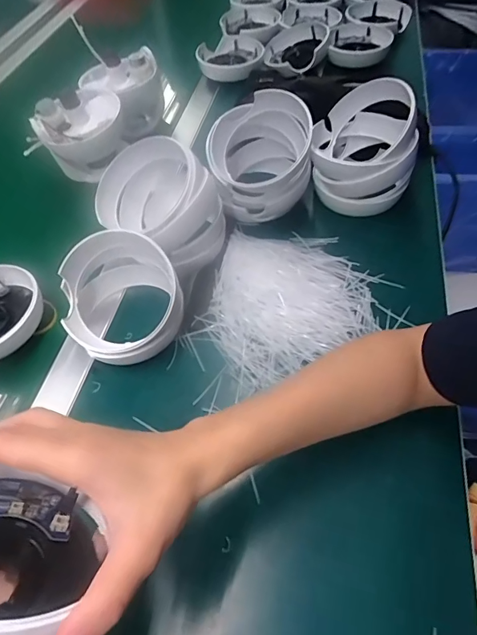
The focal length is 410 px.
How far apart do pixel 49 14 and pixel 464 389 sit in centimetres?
130.1

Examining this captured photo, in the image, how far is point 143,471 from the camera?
0.208 meters

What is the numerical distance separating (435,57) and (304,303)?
1046 mm

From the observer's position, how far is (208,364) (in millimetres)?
404

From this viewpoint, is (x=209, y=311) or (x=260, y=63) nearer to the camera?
(x=209, y=311)

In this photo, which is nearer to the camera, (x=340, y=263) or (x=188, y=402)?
(x=188, y=402)

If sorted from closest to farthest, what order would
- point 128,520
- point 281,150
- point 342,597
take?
1. point 128,520
2. point 342,597
3. point 281,150

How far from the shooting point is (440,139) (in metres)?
0.879

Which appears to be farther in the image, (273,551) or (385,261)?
(385,261)

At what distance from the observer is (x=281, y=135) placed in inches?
20.42

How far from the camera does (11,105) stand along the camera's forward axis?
2.049 ft

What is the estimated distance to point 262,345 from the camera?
1.344ft

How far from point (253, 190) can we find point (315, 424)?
30.1 cm

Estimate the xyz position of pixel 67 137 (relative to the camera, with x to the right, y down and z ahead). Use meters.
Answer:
(-0.222, -0.235, 0.530)

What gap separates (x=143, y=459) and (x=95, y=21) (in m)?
1.590

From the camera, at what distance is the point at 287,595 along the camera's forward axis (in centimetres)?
30.1

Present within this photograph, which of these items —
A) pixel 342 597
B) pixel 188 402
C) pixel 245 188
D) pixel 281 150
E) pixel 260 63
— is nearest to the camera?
pixel 342 597

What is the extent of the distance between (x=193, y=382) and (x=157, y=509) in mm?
199

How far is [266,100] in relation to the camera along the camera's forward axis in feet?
1.552

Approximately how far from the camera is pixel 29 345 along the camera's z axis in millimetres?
450

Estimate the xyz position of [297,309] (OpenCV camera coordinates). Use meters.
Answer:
(0.062, -0.008, 0.425)

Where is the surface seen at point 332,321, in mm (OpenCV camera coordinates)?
(97, 4, 417)

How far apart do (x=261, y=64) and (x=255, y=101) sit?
0.296m
